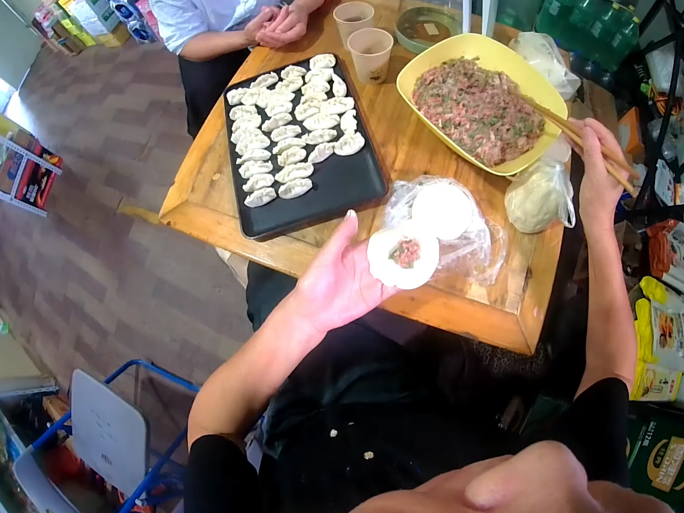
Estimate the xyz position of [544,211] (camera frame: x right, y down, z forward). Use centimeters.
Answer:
(28.5, -6.4, 37.7)

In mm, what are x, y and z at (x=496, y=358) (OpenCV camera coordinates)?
(519, 349, 936)

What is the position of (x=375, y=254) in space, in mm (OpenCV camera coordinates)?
(35, -2, 336)

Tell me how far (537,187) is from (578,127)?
112 mm

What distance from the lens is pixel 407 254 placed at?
0.328m

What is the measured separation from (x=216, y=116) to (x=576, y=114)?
1.098 m

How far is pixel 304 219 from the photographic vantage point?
0.461 meters

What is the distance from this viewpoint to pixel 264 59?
1.783ft

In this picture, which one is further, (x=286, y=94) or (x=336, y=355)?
(x=286, y=94)

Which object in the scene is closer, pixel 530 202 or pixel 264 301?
pixel 530 202

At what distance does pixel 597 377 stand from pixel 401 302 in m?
0.312

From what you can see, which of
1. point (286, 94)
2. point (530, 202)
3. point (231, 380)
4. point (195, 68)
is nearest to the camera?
point (231, 380)

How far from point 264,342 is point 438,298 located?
9.63 inches

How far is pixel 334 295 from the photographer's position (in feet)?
1.058

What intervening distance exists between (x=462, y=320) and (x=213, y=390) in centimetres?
34.5

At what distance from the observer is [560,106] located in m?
0.361

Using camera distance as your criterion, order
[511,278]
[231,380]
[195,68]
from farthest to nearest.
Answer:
1. [195,68]
2. [511,278]
3. [231,380]

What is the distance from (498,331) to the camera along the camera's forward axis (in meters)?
0.410

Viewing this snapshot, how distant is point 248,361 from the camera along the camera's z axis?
0.332 metres

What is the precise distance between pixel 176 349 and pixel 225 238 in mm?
858

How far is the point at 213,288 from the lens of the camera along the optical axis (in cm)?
114.9

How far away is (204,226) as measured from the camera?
484mm

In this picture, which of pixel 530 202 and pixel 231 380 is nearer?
pixel 231 380
